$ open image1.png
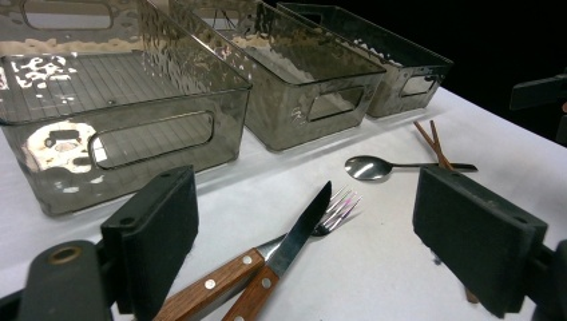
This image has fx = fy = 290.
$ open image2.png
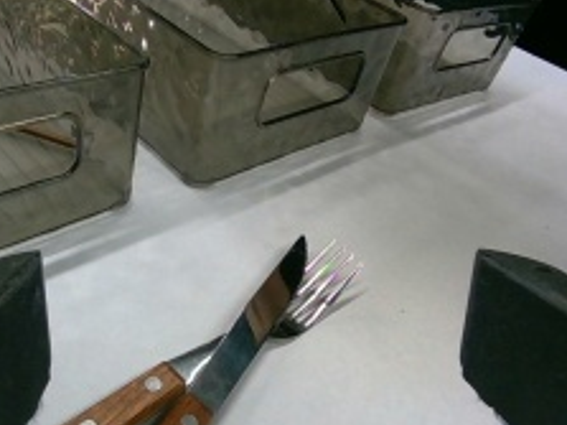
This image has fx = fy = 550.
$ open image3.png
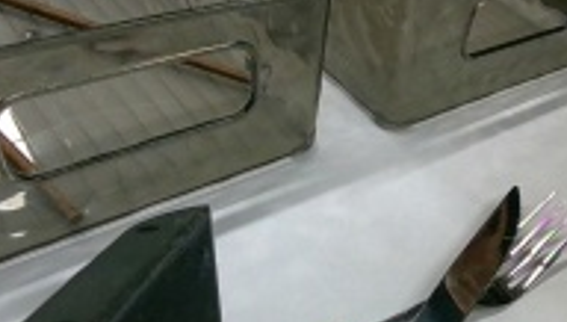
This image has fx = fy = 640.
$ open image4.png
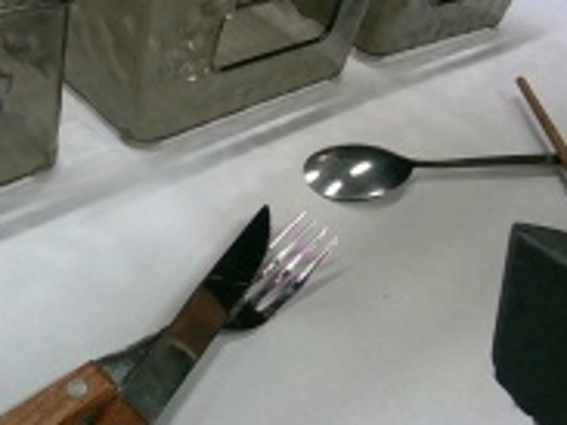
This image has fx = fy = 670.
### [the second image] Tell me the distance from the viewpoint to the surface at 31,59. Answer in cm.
Roughly 30.0 cm.

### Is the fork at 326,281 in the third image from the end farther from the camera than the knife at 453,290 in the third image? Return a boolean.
True

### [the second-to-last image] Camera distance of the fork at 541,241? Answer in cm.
Roughly 24.3 cm.

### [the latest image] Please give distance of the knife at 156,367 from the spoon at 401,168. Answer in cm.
Roughly 17.1 cm.

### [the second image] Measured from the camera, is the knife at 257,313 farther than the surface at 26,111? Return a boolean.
True

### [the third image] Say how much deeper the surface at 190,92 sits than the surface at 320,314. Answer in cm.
Roughly 8.7 cm.

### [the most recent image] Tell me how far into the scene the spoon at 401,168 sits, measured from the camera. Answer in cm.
Roughly 32.7 cm.

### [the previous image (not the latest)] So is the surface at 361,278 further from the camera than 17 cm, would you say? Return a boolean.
True

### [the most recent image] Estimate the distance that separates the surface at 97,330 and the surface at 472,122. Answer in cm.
Roughly 25.4 cm.

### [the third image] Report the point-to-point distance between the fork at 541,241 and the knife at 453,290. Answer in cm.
Roughly 5.7 cm.

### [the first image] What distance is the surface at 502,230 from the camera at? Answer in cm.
Roughly 6.4 cm.

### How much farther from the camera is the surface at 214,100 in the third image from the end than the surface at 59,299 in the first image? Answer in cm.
21.4 cm.

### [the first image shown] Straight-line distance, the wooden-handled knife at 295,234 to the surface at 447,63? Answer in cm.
Roughly 38.0 cm.

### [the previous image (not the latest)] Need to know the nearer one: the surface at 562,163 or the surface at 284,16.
The surface at 284,16.

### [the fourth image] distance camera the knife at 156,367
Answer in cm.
Roughly 20.0 cm.

